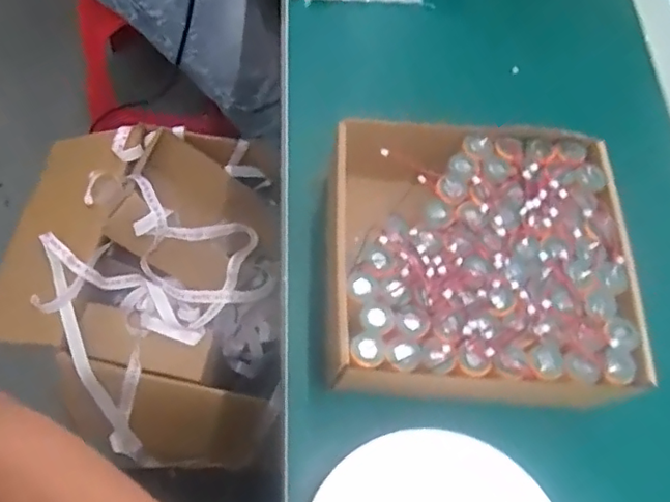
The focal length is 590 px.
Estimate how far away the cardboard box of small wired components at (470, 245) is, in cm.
41.2
